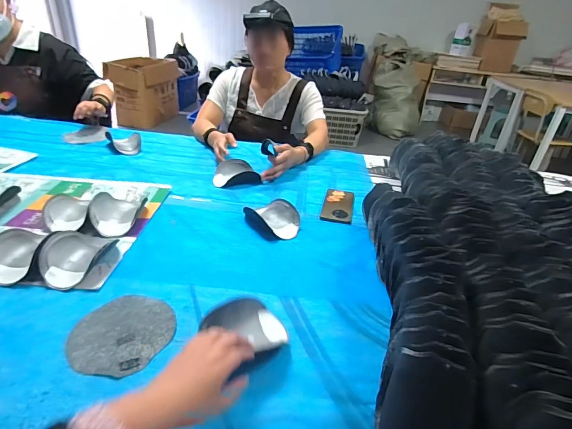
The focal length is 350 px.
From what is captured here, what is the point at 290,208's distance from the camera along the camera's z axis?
32.81 inches

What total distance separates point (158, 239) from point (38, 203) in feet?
1.107

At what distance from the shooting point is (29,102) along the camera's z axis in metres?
1.419

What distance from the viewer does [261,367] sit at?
0.497 meters

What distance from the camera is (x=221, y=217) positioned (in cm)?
82.5

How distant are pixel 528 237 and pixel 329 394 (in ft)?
1.439

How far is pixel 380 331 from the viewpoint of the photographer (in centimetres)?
57.5

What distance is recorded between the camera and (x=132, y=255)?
68.9 cm

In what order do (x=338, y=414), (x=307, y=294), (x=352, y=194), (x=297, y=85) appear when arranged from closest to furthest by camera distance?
(x=338, y=414) < (x=307, y=294) < (x=352, y=194) < (x=297, y=85)

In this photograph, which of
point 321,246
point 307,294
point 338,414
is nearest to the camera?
point 338,414

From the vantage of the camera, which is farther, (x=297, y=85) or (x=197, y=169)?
(x=297, y=85)

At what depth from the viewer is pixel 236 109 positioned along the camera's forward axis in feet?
4.486

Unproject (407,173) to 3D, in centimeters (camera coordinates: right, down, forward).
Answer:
(33.4, -11.2, 97.3)

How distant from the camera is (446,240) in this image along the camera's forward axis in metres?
0.658

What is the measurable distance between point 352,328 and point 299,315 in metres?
0.090

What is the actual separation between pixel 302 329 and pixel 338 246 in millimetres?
241

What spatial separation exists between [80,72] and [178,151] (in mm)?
632

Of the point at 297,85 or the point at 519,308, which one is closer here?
the point at 519,308

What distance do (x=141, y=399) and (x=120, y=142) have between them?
997 mm

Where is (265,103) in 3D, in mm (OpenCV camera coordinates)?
(-78, -426, 1353)

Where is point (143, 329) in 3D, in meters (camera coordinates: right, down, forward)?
(-0.218, 0.176, 0.539)

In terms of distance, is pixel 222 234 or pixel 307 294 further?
pixel 222 234

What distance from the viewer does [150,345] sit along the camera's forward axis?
1.686 ft
